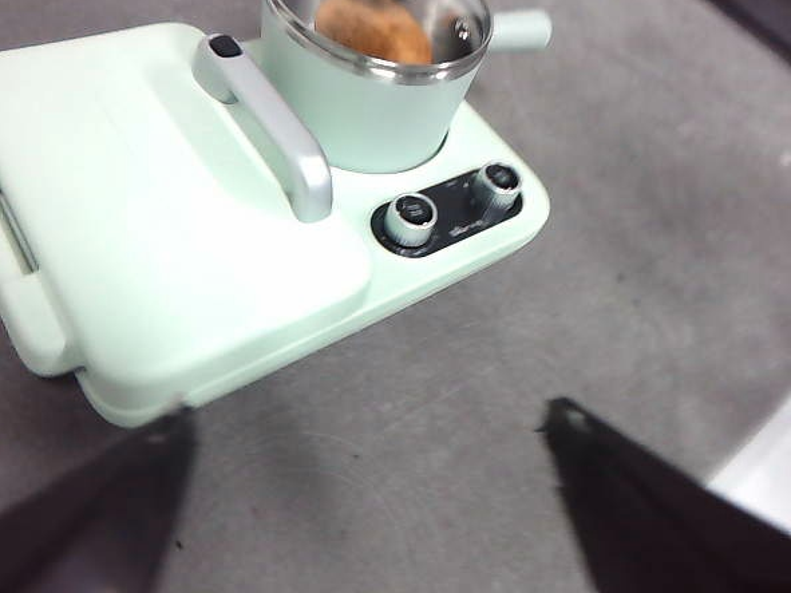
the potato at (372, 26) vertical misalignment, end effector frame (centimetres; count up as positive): 8
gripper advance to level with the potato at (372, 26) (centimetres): 34
